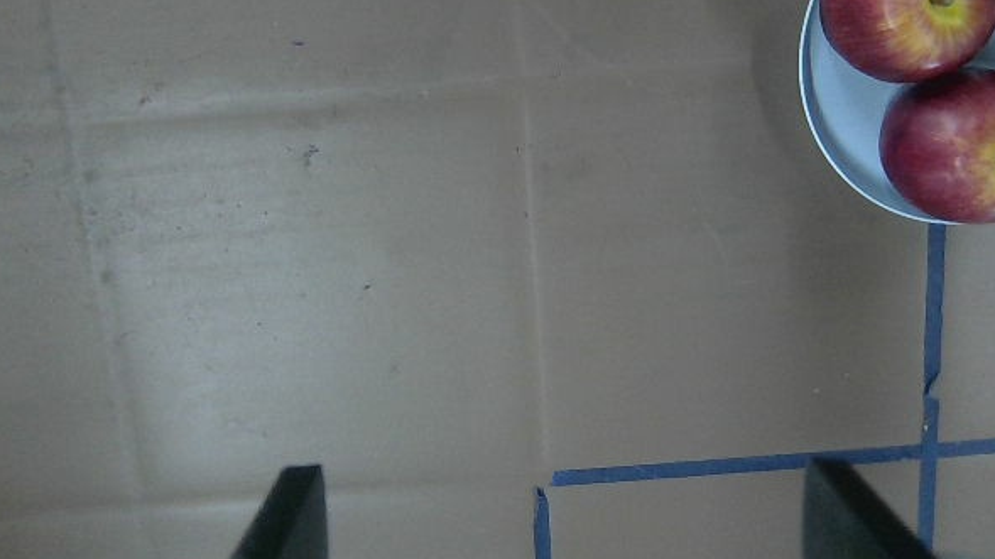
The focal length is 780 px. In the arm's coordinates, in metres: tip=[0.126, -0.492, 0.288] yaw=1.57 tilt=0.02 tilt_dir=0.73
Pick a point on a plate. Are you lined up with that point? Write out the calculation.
Plate: pixel (845, 103)
Where the gripper would land: (521, 243)
Error right in the picture ≈ 0.176 m
Error up in the picture ≈ 0.075 m
Picture right, in the arm's axes = (cos(yaw), sin(yaw)) = (cos(1.57), sin(1.57)) = (0.001, 1.000)
Picture up, in the arm's axes = (-sin(yaw), cos(yaw)) = (-1.000, 0.001)
Move = error right * picture right + error up * picture up = 0.176 * (0.001, 1.000) + 0.075 * (-1.000, 0.001) = (-0.075, 0.176) m
Goal = tip + move = (0.126, -0.492) + (-0.075, 0.176) = (0.051, -0.316) m
Length of the move = sqrt((-0.075)^2 + 0.176^2) = 0.191 m
Lined up (within 0.02 m)? 0.191 >= 0.02, so no
